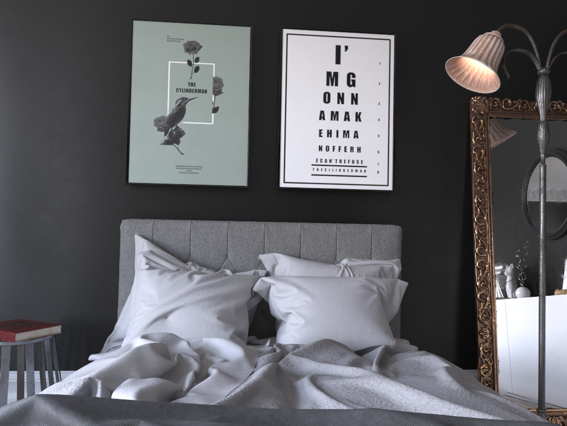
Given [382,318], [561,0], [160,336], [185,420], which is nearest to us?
[185,420]

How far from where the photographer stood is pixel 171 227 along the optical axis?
120 inches

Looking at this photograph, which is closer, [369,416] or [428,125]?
[369,416]

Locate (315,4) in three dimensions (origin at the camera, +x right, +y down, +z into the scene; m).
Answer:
(0.22, -1.48, 3.33)

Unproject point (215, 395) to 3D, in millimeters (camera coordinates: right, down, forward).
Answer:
(-213, 542, 1543)

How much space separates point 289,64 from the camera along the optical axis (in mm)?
3250

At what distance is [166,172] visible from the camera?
316cm

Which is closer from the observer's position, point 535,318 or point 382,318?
point 382,318

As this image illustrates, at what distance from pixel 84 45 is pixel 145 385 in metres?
2.53

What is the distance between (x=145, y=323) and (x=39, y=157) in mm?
1469

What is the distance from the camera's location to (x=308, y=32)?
3268mm

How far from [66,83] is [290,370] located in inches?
95.0

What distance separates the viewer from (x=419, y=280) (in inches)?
131

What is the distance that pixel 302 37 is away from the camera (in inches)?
128

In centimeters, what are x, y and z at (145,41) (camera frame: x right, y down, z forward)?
(-89, -117, 317)

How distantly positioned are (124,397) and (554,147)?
3227 mm

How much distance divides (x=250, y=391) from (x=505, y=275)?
7.72 feet

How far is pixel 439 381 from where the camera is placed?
1755mm

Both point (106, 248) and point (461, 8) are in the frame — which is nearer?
point (106, 248)

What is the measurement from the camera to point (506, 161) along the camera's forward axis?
3.35m

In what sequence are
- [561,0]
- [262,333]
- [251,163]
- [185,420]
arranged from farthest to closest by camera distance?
[561,0] → [251,163] → [262,333] → [185,420]

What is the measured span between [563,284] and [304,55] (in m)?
2.31

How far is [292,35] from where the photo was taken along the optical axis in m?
3.26
